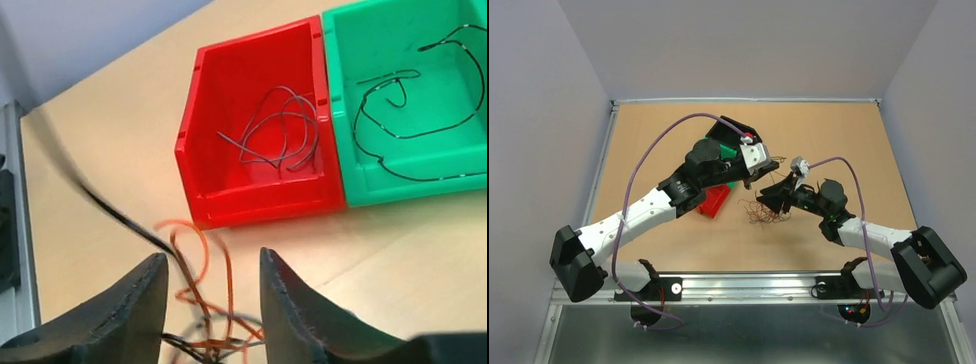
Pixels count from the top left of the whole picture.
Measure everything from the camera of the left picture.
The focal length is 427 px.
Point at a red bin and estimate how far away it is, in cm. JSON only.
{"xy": [258, 127], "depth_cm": 42.2}
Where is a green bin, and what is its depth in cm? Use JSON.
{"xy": [419, 95], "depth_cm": 37.3}
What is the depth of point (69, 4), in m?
0.634
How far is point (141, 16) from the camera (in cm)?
68.2
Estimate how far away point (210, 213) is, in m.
0.334
